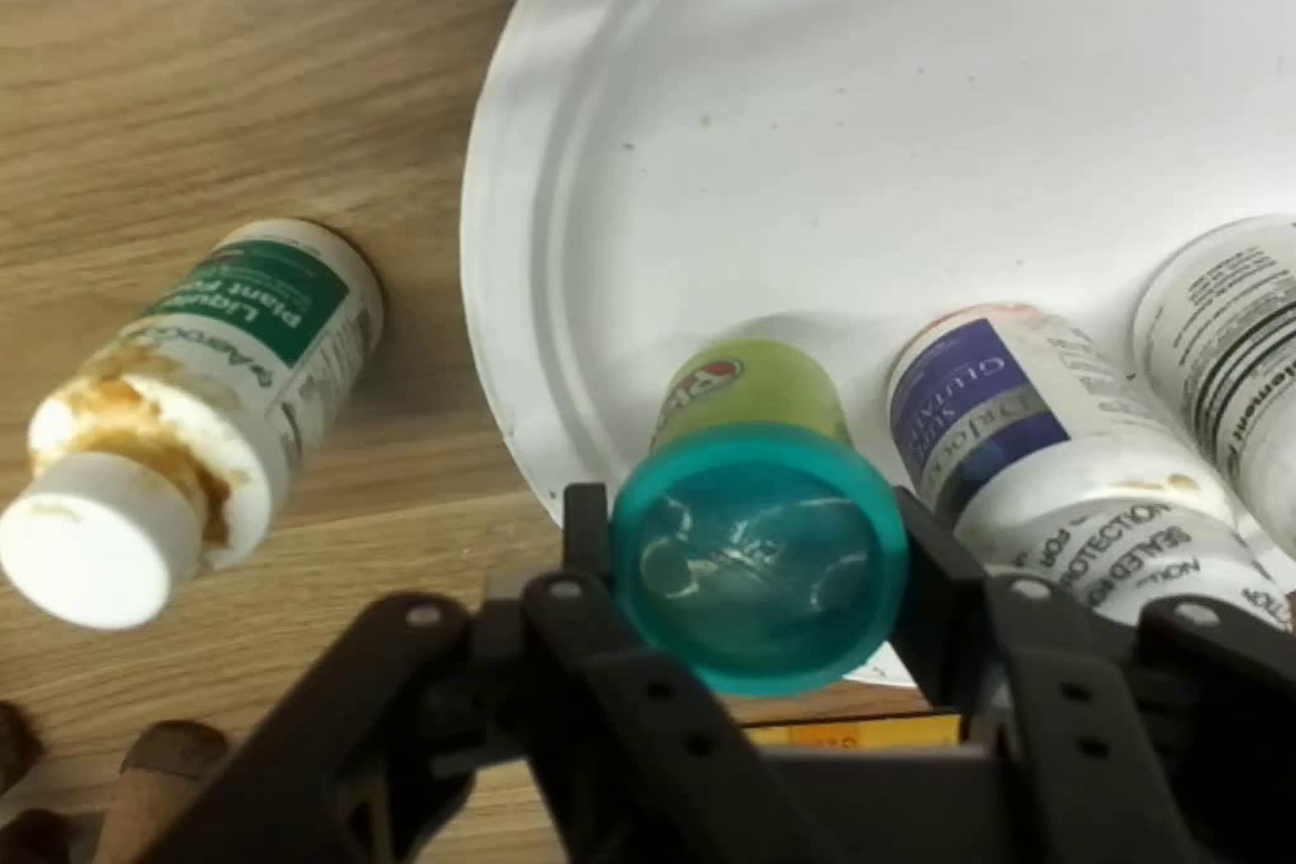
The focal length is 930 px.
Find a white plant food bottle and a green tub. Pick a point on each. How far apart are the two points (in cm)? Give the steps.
White plant food bottle: at (250, 320), depth ≈ 16.9 cm
Green tub: at (756, 397), depth ≈ 16.0 cm
Difference in the image plane ≈ 9.1 cm
Depth difference = 16.9 − 16.0 = 0.9 cm
Distance = √(difference in the image plane² + depth difference²) = √(9.1² + 0.9²) = 9.1 cm
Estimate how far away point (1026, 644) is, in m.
0.107
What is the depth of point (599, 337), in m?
0.211
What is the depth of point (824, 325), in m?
0.210
